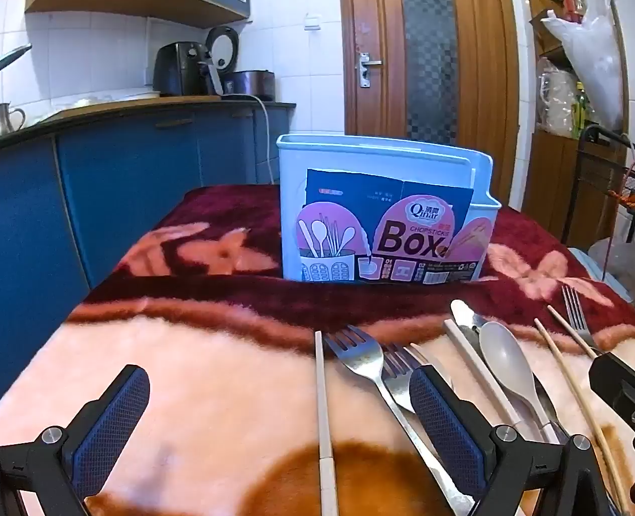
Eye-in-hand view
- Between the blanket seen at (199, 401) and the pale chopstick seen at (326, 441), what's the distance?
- 69 millimetres
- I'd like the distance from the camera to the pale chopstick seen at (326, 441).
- 122 millimetres
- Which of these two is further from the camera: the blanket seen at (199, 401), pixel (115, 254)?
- Pixel (115, 254)
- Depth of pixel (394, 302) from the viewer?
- 222 millimetres
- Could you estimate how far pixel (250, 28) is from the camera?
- 1308 millimetres
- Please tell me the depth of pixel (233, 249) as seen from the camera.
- 307 millimetres
